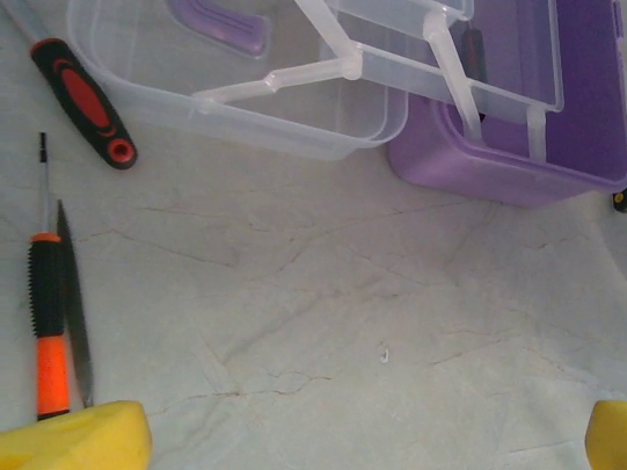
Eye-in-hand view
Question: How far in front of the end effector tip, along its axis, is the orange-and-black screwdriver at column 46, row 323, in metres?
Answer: 0.097 metres more.

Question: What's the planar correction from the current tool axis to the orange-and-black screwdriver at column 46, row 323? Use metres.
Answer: Move the gripper 0.140 metres left and 0.041 metres down.

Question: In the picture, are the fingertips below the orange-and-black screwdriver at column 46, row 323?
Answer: Yes.

